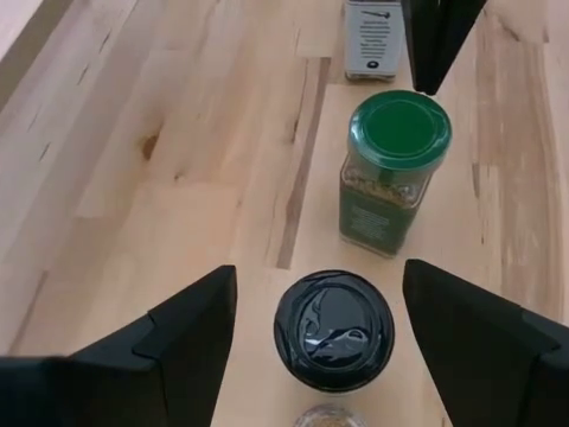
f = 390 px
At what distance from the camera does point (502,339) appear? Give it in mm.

From the viewpoint of this photo, point (502,339) is 64 millimetres away.

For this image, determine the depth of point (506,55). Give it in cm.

Point (506,55) appears at a camera distance of 31.8 centimetres.

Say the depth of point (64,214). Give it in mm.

The distance from the camera to point (64,214) is 300 millimetres.

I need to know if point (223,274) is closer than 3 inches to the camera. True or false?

False.

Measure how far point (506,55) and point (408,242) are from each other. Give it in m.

Measured in 3D, the distance from point (506,55) to point (408,242) is 0.193 metres.

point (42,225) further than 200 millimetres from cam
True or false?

True.

